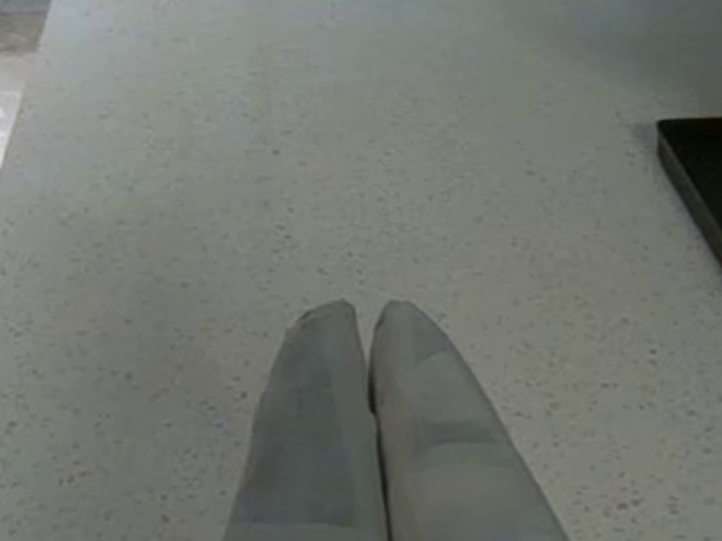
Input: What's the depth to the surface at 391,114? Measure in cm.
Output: The camera is separated from the surface at 391,114 by 67.7cm.
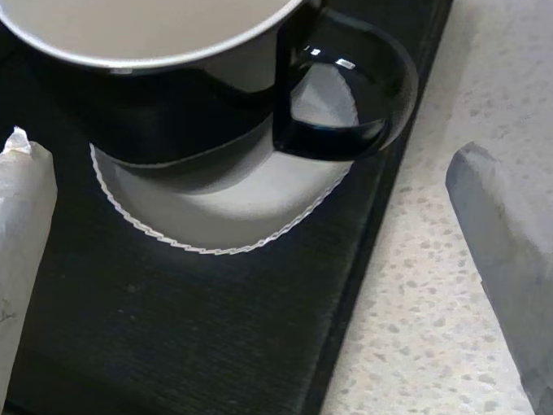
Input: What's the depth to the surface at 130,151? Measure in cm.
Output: The camera is separated from the surface at 130,151 by 15.3cm.
